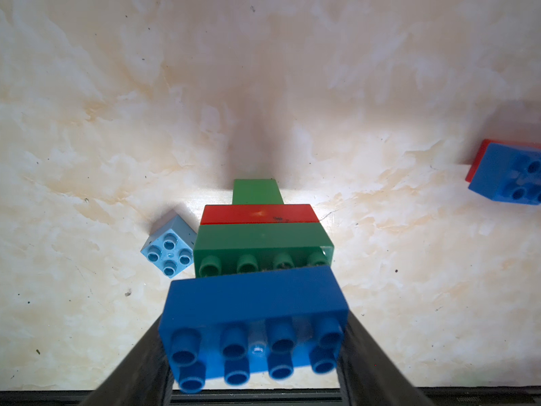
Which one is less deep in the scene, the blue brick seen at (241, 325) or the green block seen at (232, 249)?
blue brick
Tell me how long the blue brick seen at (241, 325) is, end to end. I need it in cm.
6.1
